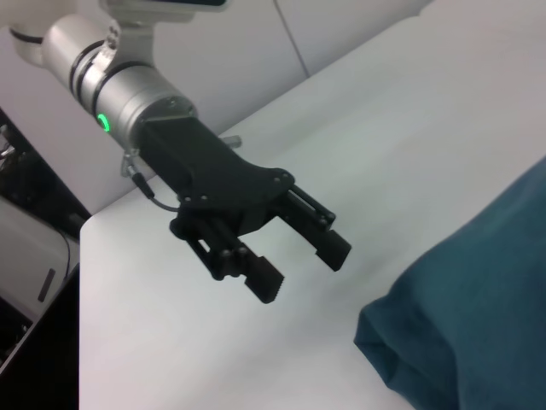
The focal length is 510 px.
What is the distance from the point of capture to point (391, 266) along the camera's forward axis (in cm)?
41.1

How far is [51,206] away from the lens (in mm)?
1569

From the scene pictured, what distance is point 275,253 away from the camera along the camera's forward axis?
1.627ft

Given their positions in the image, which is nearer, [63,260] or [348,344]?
[348,344]

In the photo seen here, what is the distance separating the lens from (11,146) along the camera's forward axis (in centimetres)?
146.7

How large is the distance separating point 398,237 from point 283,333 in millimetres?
124

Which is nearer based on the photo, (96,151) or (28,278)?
(96,151)

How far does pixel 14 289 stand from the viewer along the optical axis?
62.08 inches

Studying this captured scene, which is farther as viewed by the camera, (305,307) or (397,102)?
(397,102)

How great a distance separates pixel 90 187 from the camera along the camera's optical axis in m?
0.751

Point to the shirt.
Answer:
(478, 316)

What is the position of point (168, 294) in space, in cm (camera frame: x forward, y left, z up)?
(52.7, 11.2, -8.9)

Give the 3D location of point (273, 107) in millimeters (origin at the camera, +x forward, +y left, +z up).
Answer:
(778, 8, 150)

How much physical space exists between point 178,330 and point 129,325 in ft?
0.235

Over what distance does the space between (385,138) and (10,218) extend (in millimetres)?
1277

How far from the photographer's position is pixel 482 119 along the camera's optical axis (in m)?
0.502

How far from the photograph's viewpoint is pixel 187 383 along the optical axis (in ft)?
1.370

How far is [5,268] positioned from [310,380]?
4.763 feet
